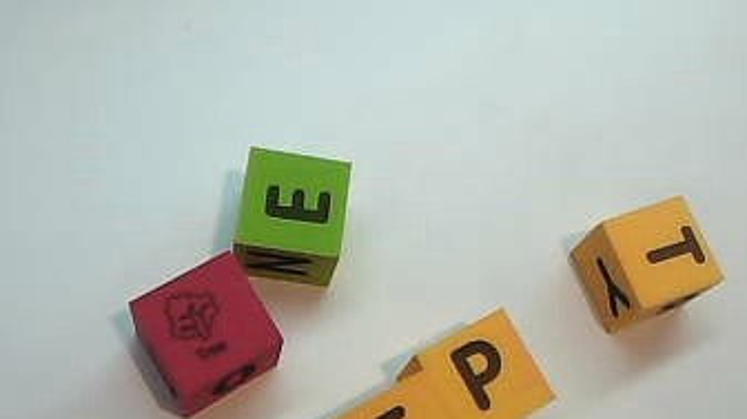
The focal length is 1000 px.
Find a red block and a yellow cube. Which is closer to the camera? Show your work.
Red block: pixel (207, 326), depth ≈ 45.4 cm
Yellow cube: pixel (643, 260), depth ≈ 51.5 cm
Compare the depths: 45.4 < 51.5
Closer to the camera: red block
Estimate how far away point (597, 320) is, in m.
0.55
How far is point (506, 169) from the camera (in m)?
0.58
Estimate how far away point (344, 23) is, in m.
0.59
